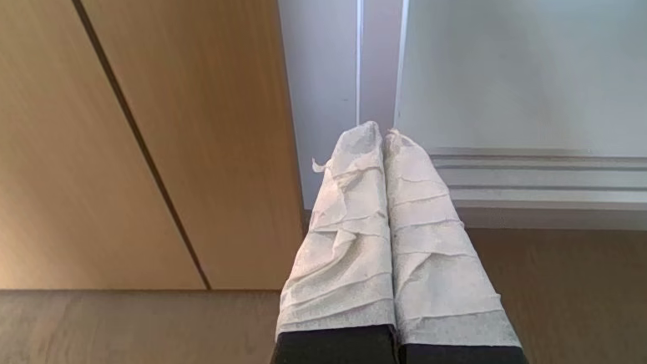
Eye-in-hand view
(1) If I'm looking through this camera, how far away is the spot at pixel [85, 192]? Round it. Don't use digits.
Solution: sixty-four centimetres
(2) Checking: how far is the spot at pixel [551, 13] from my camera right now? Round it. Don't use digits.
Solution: one hundred ten centimetres
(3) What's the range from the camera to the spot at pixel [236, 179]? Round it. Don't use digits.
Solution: sixty-two centimetres
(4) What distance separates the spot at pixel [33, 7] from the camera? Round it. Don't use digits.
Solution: forty-four centimetres
